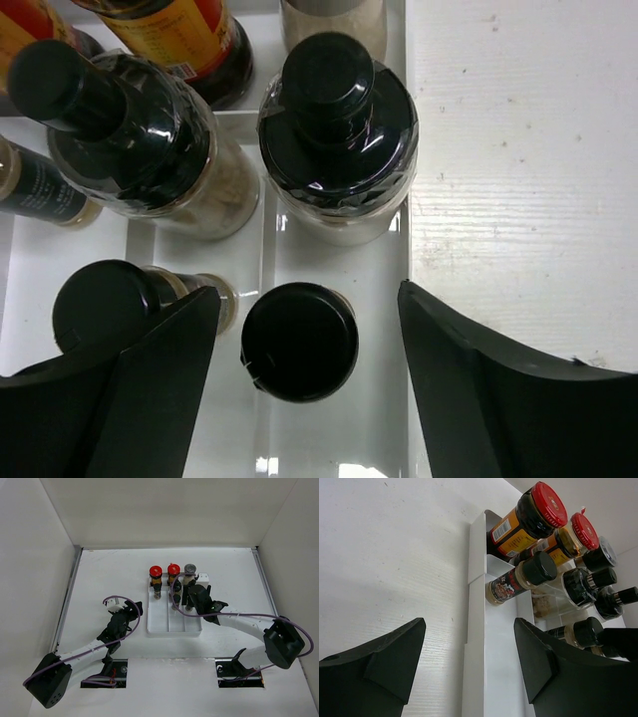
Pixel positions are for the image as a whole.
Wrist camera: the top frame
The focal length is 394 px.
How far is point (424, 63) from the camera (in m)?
0.257
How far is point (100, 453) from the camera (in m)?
0.072
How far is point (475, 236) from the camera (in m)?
0.241
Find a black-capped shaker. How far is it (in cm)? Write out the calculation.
Pixel: (298, 342)
Opposite edges: (296, 402), (303, 282)
Span in the image = √((303 − 296)² + (402 − 282)²) = 120 px
Actual span ≈ 4.1 cm
Depth = focal length × actual span ÷ span in the image = 394 × 4.1 ÷ 120 = 13.5 cm
